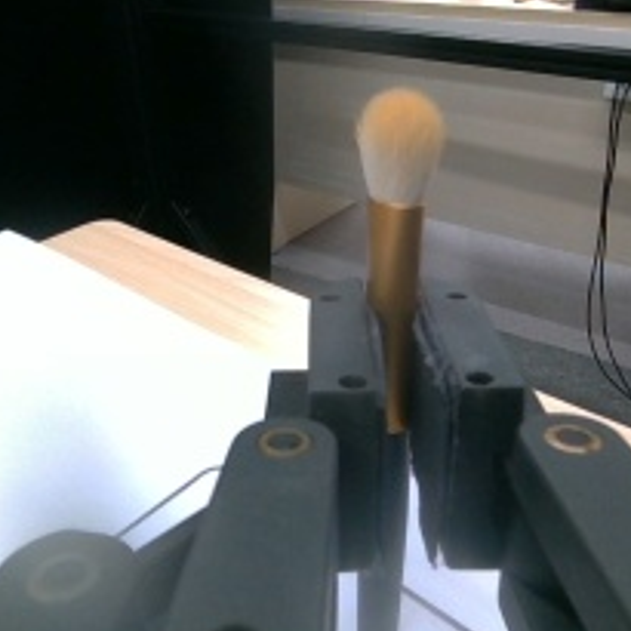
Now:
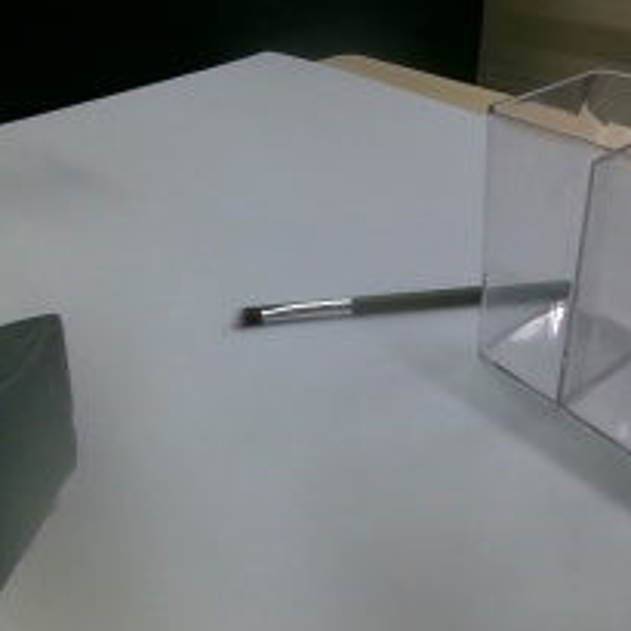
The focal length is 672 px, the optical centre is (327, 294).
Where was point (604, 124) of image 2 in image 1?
hidden
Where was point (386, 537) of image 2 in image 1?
out of view
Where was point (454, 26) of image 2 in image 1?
[246, 135]
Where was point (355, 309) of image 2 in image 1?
out of view
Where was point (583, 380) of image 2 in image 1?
out of view
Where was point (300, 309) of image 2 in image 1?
out of view
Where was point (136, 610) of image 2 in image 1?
out of view
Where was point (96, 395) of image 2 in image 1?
out of view
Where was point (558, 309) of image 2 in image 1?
out of view
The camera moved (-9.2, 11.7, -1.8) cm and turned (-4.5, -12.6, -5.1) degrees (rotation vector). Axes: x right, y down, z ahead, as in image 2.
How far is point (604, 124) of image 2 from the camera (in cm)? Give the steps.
Match in image 1: hidden, so can't triangulate
Estimated depth ≈ 24.2 cm
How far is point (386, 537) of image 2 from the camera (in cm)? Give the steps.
Match in image 1: out of view, so can't triangulate
Estimated depth ≈ 20.2 cm
